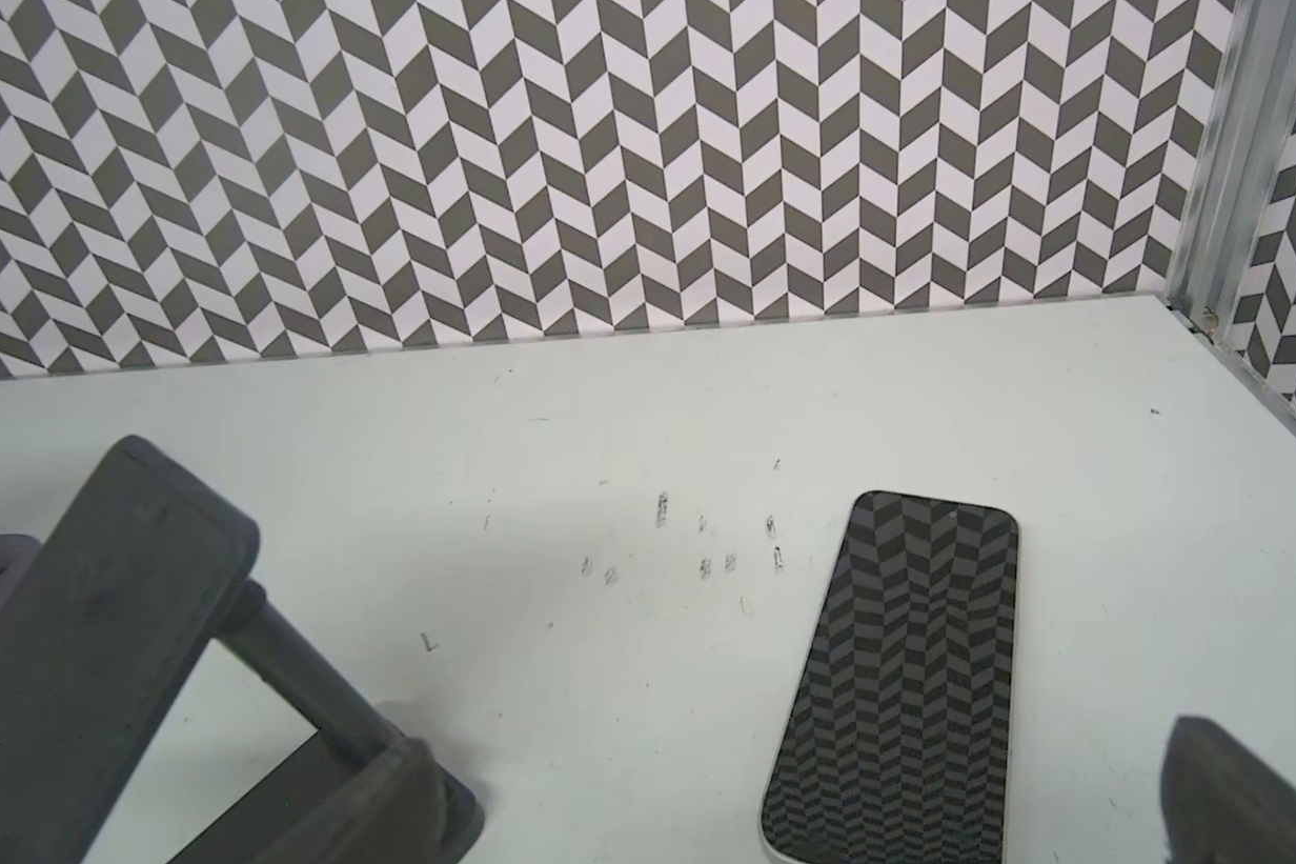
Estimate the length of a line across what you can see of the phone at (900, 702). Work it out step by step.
Real size ≈ 7.1 cm
Edge pixels: (797, 686), (1009, 720)
Size in the image = sqrt((1009 - 797)^2 + (720 - 686)^2) = 215 px
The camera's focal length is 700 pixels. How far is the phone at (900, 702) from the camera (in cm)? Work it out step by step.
Depth = focal length * real size / size in the image = 700 * 7.1 / 215 = 23.1 cm
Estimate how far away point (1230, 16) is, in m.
0.409
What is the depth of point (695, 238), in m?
0.460
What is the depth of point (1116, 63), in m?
0.419
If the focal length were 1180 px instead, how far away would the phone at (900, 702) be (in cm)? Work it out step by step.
Depth = focal length * real size / size in the image = 1180 * 7.1 / 215 = 39.0 cm
